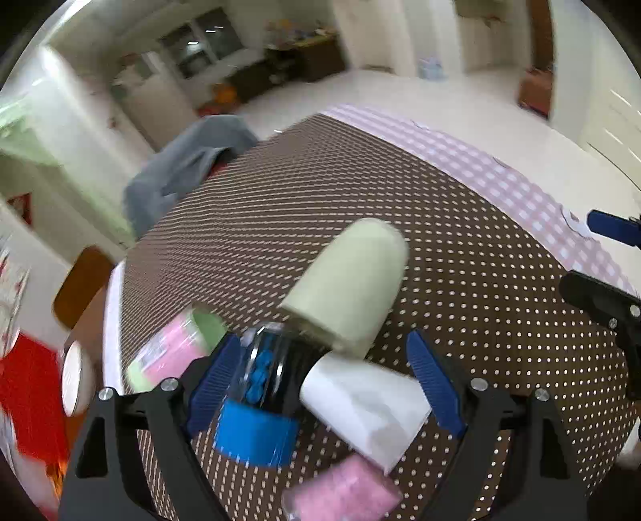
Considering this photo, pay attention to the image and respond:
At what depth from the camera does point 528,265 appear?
0.188 metres

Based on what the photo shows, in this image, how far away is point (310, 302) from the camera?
16.3 cm

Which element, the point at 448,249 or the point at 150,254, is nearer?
the point at 448,249

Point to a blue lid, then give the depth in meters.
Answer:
(257,435), 0.141 meters

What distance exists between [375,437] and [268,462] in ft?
0.273

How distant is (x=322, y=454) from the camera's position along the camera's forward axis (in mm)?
169

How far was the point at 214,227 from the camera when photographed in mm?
382

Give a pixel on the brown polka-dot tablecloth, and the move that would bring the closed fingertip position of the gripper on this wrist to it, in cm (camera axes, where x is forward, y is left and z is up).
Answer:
[461, 241], offset (9.9, -14.7, 6.4)

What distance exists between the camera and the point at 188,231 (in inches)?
16.10

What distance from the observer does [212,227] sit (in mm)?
386

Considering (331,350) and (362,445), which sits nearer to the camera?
(362,445)

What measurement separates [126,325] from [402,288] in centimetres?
46.4

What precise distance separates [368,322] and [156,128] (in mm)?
3684

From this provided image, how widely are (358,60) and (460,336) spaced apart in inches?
156.65

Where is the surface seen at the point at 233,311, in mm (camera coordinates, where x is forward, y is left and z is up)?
(278, 105, -50)

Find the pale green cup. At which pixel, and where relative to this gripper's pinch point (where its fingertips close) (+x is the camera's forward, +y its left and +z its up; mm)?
(348,288), offset (38, -19, 21)

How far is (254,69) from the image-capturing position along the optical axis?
3.011m

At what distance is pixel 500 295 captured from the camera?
0.188m

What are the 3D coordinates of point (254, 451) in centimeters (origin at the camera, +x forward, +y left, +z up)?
(13.6, 4.7, -12.9)

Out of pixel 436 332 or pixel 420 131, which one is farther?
pixel 420 131
